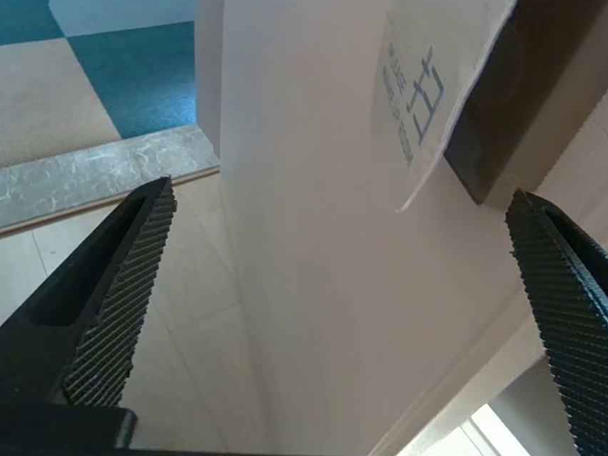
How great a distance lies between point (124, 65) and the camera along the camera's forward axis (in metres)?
1.73

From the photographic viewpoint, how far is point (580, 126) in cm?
16.7

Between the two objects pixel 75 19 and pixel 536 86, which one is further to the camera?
pixel 75 19

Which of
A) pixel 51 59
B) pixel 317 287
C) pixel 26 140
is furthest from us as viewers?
pixel 51 59

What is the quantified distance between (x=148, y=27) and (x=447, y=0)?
2.06m

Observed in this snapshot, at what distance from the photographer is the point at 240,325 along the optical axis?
1.09 metres

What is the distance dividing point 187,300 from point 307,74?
0.78 m

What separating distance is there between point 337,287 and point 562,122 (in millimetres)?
310

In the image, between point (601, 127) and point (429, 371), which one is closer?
point (601, 127)

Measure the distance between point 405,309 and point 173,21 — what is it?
79.57 inches

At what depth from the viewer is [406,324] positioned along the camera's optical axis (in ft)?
1.06

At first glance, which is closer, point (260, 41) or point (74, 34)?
point (260, 41)

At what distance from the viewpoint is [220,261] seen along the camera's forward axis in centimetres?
120.7

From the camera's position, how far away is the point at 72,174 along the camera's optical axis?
131.3 centimetres

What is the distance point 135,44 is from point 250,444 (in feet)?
5.17

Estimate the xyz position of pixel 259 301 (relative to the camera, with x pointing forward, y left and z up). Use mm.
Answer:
(893, 85, -141)

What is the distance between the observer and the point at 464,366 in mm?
266

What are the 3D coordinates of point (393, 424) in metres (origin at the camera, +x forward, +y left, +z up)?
(0.365, -0.070, -0.154)

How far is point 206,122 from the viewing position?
4.722ft

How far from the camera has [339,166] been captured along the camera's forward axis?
418 millimetres

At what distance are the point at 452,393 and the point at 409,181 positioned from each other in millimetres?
175

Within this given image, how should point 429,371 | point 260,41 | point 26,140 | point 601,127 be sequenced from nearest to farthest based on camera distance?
point 601,127, point 429,371, point 260,41, point 26,140

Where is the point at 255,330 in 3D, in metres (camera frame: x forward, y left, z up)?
(1.004, 0.105, -0.221)
